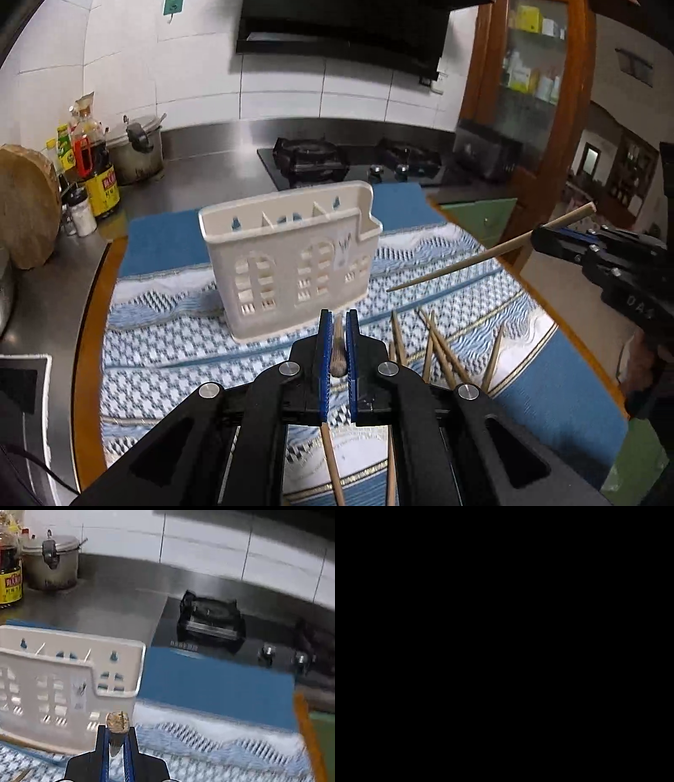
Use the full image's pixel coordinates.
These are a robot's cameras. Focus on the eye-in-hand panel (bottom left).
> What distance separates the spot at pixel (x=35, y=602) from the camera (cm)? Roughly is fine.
82 cm
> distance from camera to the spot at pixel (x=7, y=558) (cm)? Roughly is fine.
70 cm
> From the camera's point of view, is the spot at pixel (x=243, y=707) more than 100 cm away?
no
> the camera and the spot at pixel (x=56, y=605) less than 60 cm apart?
no
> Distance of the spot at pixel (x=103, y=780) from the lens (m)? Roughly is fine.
0.08 m
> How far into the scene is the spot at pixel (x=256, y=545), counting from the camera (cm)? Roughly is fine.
97 cm
